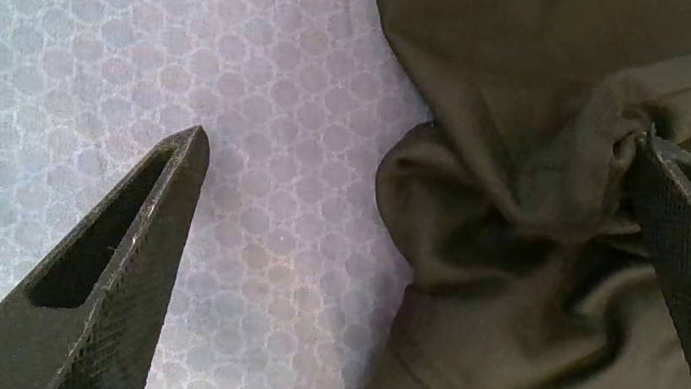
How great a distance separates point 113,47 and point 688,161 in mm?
128

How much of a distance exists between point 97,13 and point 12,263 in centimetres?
6.6

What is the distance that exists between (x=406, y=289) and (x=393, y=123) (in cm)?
4.1

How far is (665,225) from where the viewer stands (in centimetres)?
9.5

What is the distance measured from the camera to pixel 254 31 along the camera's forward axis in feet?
0.447

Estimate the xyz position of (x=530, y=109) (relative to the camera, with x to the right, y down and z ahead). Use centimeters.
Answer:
(3.8, -1.7, 11.2)

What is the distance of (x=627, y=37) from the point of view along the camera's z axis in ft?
0.360

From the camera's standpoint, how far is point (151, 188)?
9.5 cm

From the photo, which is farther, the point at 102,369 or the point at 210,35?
the point at 210,35

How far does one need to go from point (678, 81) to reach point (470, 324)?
0.065 m

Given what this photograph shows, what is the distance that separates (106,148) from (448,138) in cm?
8.5

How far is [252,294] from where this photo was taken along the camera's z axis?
0.480 ft

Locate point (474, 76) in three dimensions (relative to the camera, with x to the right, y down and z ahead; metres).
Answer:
(0.027, -0.024, 0.113)

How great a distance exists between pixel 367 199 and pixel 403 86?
1.19 inches

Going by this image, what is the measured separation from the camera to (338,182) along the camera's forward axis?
142 millimetres

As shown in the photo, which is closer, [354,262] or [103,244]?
[103,244]

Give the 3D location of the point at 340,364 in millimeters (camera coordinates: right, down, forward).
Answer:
(-1, 45, 150)

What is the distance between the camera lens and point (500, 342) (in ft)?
0.380

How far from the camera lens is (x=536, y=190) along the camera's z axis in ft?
0.360

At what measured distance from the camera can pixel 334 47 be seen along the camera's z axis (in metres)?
0.137
